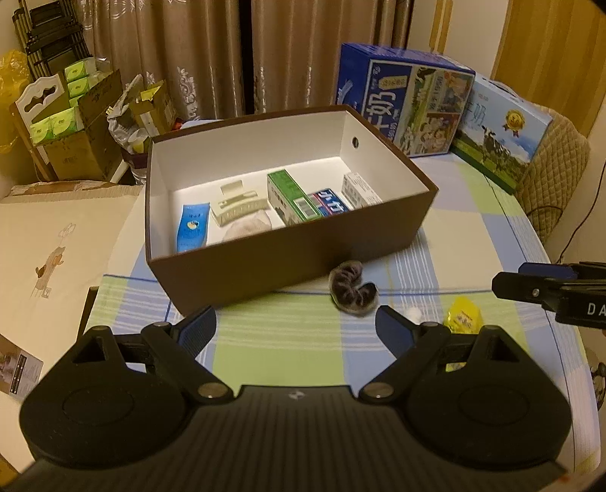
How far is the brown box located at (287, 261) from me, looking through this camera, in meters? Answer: around 0.312 meters
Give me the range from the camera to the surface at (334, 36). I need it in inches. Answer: around 45.5 inches
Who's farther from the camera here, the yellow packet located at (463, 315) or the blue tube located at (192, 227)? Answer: the blue tube
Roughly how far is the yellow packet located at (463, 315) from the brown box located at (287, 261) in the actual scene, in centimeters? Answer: around 23.9 centimeters
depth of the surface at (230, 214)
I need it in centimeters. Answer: around 41.1 centimeters
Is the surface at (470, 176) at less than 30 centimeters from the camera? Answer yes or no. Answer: no
